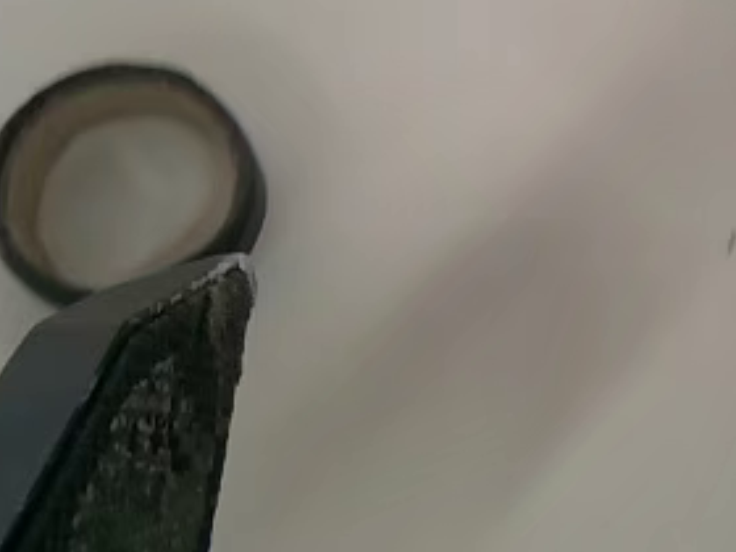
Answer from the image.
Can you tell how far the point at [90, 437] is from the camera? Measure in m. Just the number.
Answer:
0.069
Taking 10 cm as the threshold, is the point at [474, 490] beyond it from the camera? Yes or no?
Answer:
yes
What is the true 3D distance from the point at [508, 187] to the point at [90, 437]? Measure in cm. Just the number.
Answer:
10.2
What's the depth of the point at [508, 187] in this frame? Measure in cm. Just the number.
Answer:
16.1
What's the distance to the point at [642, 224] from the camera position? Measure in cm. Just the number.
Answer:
15.7
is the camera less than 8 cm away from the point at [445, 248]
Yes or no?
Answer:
no
